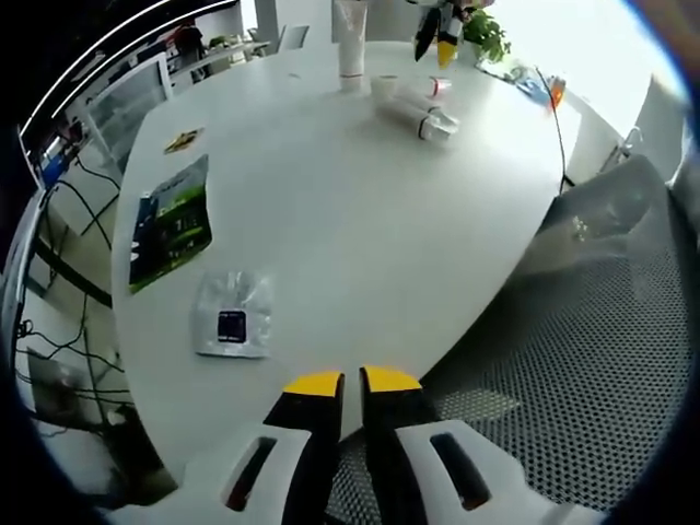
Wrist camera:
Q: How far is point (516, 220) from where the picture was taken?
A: 19.1 cm
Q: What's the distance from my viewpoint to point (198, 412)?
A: 10.9 cm
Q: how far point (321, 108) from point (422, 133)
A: 16.2 cm
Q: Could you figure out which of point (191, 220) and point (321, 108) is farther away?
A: Point (321, 108)
